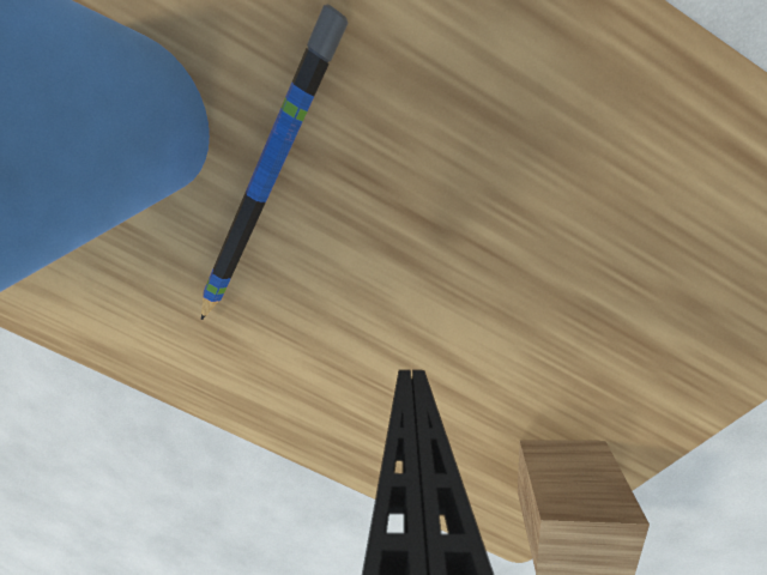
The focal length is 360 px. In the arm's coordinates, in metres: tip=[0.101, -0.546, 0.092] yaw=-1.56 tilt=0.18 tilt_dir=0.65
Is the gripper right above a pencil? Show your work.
Pencil: at (276, 149)
Where the gripper would land: (416, 302)
Error right in the picture ≈ -0.058 m
Error up in the picture ≈ 0.067 m
Picture right, in the arm's axes = (cos(yaw), sin(yaw)) = (cos(-1.56), sin(-1.56)) = (0.011, -1.000)
Picture up, in the arm's axes = (-sin(yaw), cos(yaw)) = (1.000, 0.011)
Move = error right * picture right + error up * picture up = -0.058 * (0.011, -1.000) + 0.067 * (1.000, 0.011) = (0.066, 0.059) m
Target = tip + move = (0.101, -0.546) + (0.066, 0.059) = (0.167, -0.487) m
Length of the move = sqrt(0.066^2 + 0.059^2) = 0.089 m
Lined up (within 0.02 m)? 0.089 >= 0.02, so no
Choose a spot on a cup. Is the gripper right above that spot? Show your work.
Cup: at (85, 129)
Where the gripper would land: (416, 302)
Error right in the picture ≈ -0.080 m
Error up in the picture ≈ 0.075 m
Picture right, in the arm's axes = (cos(yaw), sin(yaw)) = (cos(-1.56), sin(-1.56)) = (0.011, -1.000)
Picture up, in the arm's axes = (-sin(yaw), cos(yaw)) = (1.000, 0.011)
Move = error right * picture right + error up * picture up = -0.080 * (0.011, -1.000) + 0.075 * (1.000, 0.011) = (0.074, 0.081) m
Target = tip + move = (0.101, -0.546) + (0.074, 0.081) = (0.175, -0.465) m
Length of the move = sqrt(0.074^2 + 0.081^2) = 0.110 m
Lined up (within 0.02 m)? 0.110 >= 0.02, so no
